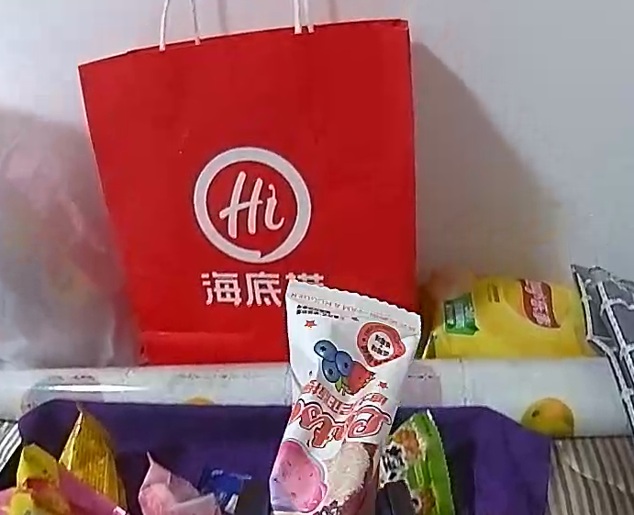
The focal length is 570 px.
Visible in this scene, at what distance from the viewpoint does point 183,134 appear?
375 millimetres

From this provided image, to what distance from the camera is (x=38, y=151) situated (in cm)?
45.6

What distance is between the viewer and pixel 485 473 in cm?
31.6

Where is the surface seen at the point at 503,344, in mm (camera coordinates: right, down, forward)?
(143, 64, 415)

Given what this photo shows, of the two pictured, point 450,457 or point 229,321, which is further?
point 229,321

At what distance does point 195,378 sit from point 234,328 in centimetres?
5.7

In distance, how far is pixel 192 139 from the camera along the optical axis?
37.6cm

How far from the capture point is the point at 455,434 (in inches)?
13.69

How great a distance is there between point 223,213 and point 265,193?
35 mm

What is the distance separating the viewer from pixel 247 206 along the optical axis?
390mm

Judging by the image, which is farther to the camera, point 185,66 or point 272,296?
point 272,296

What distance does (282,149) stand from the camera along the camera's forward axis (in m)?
0.369

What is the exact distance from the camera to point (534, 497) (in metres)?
0.303

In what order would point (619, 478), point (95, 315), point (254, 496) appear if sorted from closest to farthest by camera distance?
point (254, 496) < point (619, 478) < point (95, 315)

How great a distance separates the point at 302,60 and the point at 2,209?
9.92 inches

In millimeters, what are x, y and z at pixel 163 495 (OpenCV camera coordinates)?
(-89, 133, 293)

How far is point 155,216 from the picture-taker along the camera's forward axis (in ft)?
1.329

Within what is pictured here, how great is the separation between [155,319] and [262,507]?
0.364m

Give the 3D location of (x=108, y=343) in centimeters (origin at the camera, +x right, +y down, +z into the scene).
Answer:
(-18.3, 7.1, 46.8)

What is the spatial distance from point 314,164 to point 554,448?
259 mm

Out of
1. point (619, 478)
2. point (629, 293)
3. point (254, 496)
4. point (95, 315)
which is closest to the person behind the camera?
point (254, 496)

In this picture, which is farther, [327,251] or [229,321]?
[229,321]

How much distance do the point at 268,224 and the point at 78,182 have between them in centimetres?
21.6
